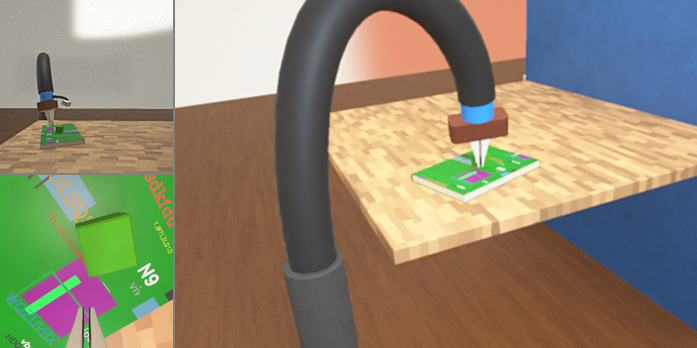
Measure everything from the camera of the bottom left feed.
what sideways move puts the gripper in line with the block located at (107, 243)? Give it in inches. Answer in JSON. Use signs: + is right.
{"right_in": 0.4}

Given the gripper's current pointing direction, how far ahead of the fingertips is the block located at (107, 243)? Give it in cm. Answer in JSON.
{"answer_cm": 0.5}

